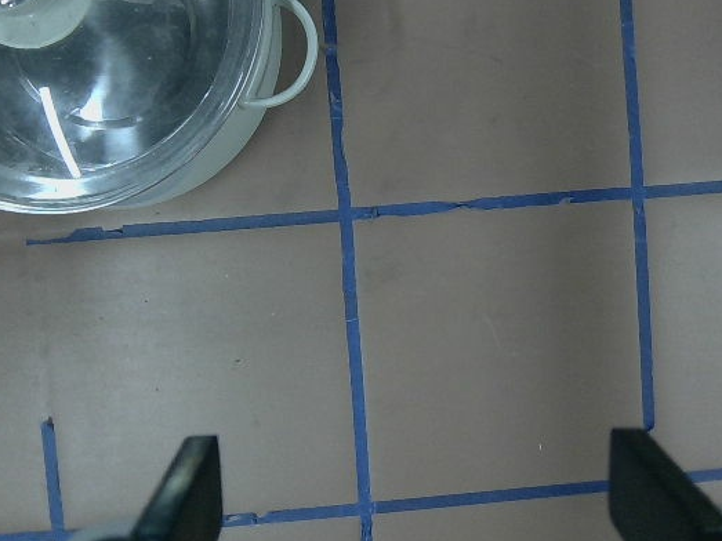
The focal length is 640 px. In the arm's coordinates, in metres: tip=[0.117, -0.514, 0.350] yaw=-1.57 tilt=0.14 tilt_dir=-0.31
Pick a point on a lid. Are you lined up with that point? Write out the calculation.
Lid: pixel (94, 51)
Going straight down, the gripper lands at: (361, 298)
Offset right in the image ≈ -0.183 m
Offset up in the image ≈ 0.182 m
Image right, in the arm's axes = (cos(yaw), sin(yaw)) = (cos(-1.57), sin(-1.57)) = (0.001, -1.000)
Image up, in the arm's axes = (-sin(yaw), cos(yaw)) = (1.000, 0.001)
Move = offset right × image right + offset up × image up = -0.183 × (0.001, -1.000) + 0.182 × (1.000, 0.001) = (0.182, 0.183) m
New position = tip + move = (0.117, -0.514) + (0.182, 0.183) = (0.299, -0.331) m
Distance to move = √(0.182² + 0.183²) = 0.258 m
Lined up (within 0.02 m)? 0.258 ≥ 0.02, so no
